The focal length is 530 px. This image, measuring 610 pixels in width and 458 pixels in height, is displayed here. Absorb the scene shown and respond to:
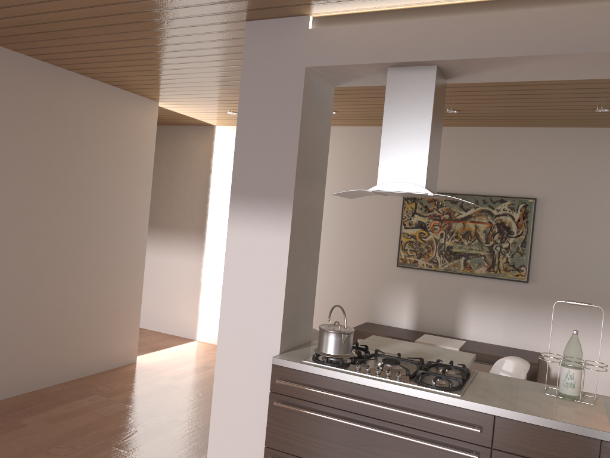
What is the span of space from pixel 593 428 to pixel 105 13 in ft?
10.5

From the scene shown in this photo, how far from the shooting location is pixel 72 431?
3.71m

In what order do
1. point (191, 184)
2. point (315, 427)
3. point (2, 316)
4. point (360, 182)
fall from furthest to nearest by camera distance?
point (191, 184)
point (360, 182)
point (2, 316)
point (315, 427)

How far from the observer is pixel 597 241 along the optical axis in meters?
4.75

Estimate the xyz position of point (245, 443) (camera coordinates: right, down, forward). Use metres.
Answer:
(-0.32, 1.17, 2.88)

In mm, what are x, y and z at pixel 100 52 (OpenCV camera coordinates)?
(-1474, -1276, 3816)

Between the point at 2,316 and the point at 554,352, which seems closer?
the point at 2,316

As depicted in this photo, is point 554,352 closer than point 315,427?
No

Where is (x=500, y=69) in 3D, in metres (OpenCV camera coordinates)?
(0.94, -0.76, 2.53)

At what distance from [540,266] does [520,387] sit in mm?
2648

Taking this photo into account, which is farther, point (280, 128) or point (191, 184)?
point (191, 184)

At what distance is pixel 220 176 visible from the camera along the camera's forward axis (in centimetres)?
655

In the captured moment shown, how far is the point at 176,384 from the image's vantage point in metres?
4.91

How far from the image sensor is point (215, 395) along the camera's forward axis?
2.98 metres

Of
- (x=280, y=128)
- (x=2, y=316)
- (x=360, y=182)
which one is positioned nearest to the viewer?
(x=280, y=128)

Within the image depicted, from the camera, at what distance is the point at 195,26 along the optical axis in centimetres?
310

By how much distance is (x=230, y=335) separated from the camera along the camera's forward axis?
2942 mm

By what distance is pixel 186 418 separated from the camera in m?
4.12

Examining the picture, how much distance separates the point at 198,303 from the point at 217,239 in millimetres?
850

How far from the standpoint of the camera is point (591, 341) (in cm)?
475

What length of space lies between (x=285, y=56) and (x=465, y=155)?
298cm

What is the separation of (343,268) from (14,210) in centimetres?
322

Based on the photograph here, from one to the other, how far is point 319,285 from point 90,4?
3.80m
